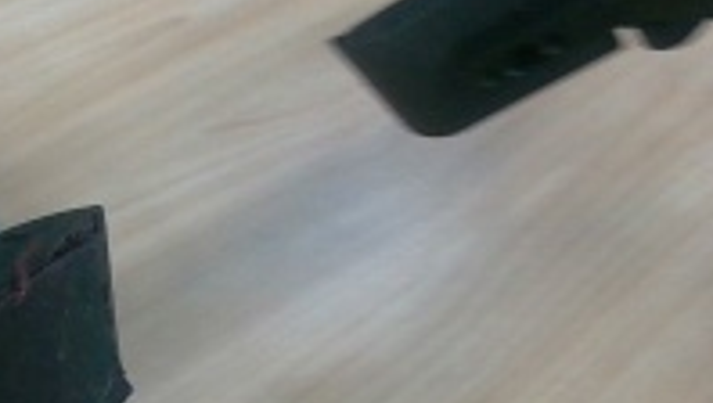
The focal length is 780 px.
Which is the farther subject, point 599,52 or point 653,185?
point 653,185

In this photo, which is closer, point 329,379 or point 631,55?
point 329,379

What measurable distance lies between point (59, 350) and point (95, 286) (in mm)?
11

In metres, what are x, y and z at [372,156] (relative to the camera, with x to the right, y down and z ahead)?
(0.007, -0.018, 0.314)

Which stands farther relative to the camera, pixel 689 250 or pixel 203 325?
pixel 689 250

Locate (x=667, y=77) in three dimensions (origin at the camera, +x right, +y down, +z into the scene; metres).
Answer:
(0.145, -0.058, 0.360)

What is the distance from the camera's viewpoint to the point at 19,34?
0.33 m

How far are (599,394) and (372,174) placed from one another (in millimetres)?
118

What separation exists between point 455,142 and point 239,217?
0.312 feet

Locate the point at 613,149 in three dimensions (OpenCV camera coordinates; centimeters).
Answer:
(11.1, -2.2, 33.2)

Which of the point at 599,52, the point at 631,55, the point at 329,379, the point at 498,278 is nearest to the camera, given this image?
the point at 599,52

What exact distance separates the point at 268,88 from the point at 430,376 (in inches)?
5.40

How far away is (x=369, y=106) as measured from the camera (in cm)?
32.8

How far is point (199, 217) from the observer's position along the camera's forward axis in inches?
11.41

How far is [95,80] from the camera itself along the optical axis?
0.32 metres

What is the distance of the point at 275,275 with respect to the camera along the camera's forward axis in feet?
0.92

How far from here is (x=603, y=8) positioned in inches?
4.26

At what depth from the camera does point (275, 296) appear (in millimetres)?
276

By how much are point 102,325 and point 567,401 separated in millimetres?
209

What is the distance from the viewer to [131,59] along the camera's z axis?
1.071 feet

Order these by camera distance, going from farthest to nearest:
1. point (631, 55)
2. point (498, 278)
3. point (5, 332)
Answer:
point (631, 55)
point (498, 278)
point (5, 332)

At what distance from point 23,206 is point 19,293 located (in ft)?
0.73

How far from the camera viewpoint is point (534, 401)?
0.27 metres
